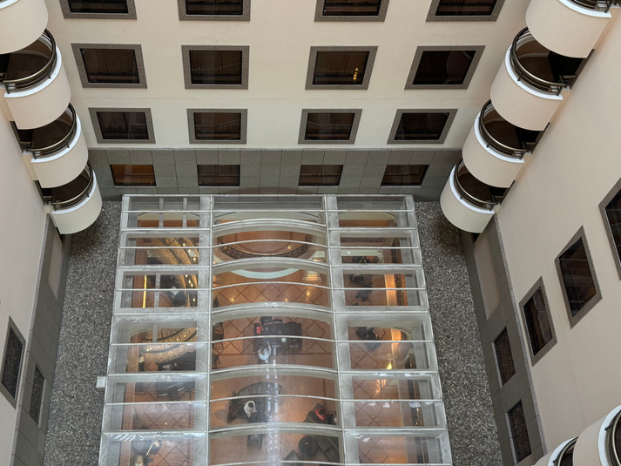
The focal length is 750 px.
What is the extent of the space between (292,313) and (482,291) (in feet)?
15.1

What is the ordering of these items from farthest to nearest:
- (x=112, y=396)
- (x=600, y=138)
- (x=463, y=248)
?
(x=463, y=248), (x=112, y=396), (x=600, y=138)

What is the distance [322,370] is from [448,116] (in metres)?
6.35

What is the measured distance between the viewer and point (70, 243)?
704 inches

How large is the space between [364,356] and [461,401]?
2.49 meters

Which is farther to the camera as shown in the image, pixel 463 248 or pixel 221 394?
pixel 463 248

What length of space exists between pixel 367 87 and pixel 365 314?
4977 millimetres

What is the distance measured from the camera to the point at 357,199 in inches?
733

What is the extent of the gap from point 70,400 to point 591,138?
11828 mm

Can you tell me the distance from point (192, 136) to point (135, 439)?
667 cm

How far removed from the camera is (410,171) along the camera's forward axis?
1847 centimetres

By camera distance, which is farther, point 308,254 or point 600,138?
point 308,254

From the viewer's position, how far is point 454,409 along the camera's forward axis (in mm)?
16896

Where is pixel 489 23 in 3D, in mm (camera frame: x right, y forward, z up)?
(3607, 15140, 4238)

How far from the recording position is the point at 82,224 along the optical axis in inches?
652

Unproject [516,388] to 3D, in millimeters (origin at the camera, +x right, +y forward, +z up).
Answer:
(4221, 15921, -3162)

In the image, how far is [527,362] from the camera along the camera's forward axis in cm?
1551

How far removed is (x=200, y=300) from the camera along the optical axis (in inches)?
660

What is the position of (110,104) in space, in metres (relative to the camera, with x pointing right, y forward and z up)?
(-4.41, 16.07, 2.83)

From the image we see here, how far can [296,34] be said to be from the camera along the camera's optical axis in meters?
15.1

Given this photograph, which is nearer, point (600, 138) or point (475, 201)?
point (600, 138)

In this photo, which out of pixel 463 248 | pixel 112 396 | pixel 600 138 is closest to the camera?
pixel 600 138

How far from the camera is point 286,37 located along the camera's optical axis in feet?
49.9
